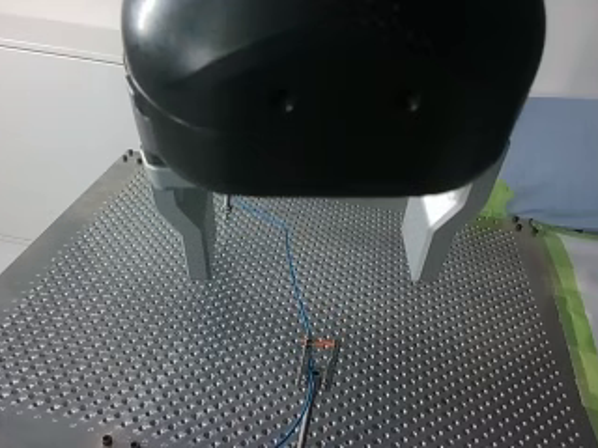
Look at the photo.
(1) Which is closer to where the photo was taken from, point [331, 208] or point [423, 344]? Tell me briefly.
Solution: Of point [331, 208] and point [423, 344], nearest the camera position is point [423, 344].
(2) depth of point [462, 336]
Tell me briefly.
Solution: The distance from the camera to point [462, 336] is 792 mm.
(3) What's the distance from my viewpoint to point [230, 368]? Tell me briefly.
Solution: Point [230, 368] lies at roughly 684 mm from the camera.
(4) what depth is point [507, 294] at
Tell me briefly.
Solution: The distance between the lens and point [507, 294] is 894 mm.
